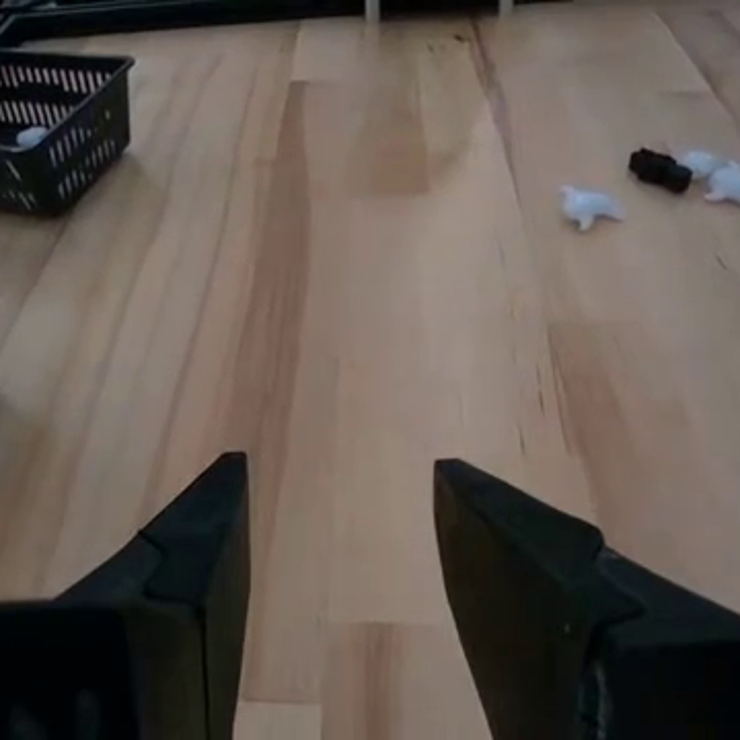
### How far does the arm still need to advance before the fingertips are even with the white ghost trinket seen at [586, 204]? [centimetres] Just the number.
26.0

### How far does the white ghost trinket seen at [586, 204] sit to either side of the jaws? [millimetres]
131 right

